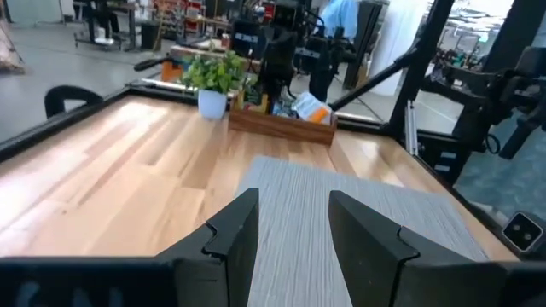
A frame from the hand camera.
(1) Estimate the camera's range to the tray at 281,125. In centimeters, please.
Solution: ~62.4 cm
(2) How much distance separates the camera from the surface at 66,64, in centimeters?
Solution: ~382.5 cm
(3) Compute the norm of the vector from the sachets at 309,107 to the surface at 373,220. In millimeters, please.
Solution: ~588 mm
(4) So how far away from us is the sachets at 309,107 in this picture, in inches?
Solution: ~25.6 in
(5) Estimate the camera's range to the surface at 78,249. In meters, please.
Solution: ~0.274 m
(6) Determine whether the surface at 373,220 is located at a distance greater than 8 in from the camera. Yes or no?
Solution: No
